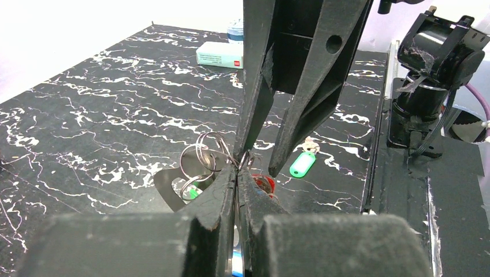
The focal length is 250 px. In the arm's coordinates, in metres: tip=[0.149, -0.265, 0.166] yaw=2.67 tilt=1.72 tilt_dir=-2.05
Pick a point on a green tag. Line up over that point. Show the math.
Green tag: at (303, 163)
Where the gripper would land: (245, 271)
Offset right in the picture ≈ 0.084 m
Offset up in the picture ≈ 0.139 m
Picture right, in the arm's axes = (cos(yaw), sin(yaw)) = (cos(2.67), sin(2.67)) = (-0.891, 0.454)
Picture up, in the arm's axes = (-sin(yaw), cos(yaw)) = (-0.454, -0.891)
Move = offset right × picture right + offset up × picture up = 0.084 × (-0.891, 0.454) + 0.139 × (-0.454, -0.891) = (-0.138, -0.086) m
Goal = tip + move = (0.149, -0.265) + (-0.138, -0.086) = (0.011, -0.351) m
Distance to move = √((-0.138)² + (-0.086)²) = 0.163 m
Already lined up (within 0.02 m)? 0.163 ≥ 0.02, so no
